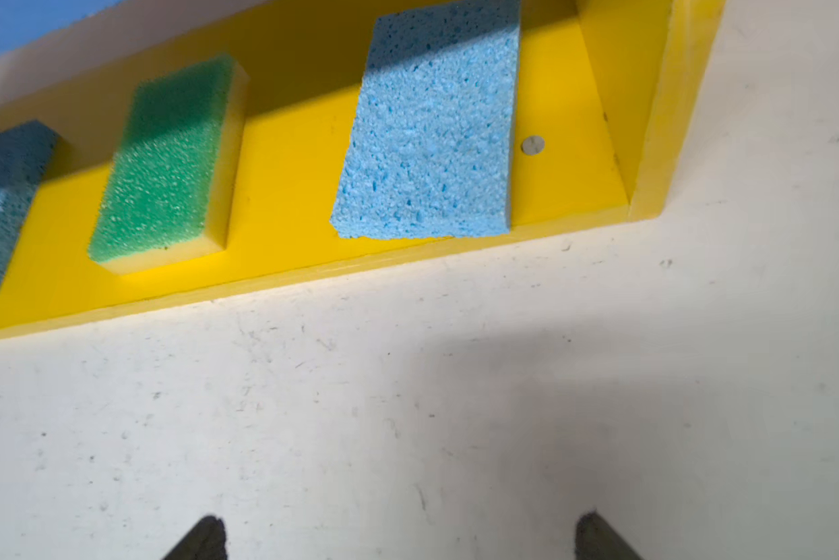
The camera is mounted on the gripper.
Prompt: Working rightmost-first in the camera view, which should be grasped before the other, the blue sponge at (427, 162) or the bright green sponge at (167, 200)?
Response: the blue sponge

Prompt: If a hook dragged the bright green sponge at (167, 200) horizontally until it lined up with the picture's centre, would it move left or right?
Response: right

